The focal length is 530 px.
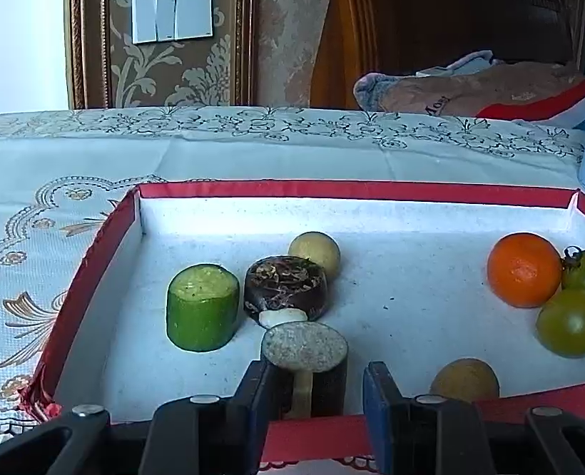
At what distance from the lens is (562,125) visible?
1334mm

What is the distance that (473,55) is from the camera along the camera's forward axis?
1.55 metres

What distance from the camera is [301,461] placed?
0.18 metres

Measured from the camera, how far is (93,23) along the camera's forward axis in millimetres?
810

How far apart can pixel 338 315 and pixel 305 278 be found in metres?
0.03

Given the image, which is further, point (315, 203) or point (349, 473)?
point (315, 203)

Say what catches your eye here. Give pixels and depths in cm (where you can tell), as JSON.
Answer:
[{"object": "brown longan", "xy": [464, 380], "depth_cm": 19.3}, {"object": "green cucumber chunk", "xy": [202, 305], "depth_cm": 22.7}, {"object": "red-rimmed tray", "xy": [359, 190], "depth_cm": 34.0}, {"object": "dark sugarcane stub", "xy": [306, 364], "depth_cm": 18.3}, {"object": "dark water chestnut", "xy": [286, 284]}]

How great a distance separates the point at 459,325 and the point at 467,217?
11.1 centimetres

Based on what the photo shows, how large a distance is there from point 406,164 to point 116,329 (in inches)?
12.54

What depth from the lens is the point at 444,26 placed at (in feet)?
4.78

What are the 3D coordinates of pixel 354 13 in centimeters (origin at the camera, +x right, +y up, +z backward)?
(14.0, 52.1, -116.0)

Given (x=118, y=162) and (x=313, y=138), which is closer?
(x=118, y=162)

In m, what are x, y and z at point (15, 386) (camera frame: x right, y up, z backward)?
(-0.122, -0.065, -0.206)

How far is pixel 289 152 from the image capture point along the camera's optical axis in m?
0.49

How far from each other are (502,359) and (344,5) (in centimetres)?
110.3

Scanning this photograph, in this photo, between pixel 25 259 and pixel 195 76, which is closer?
pixel 25 259

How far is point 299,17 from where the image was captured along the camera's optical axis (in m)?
1.21

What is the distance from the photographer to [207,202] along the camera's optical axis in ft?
1.08
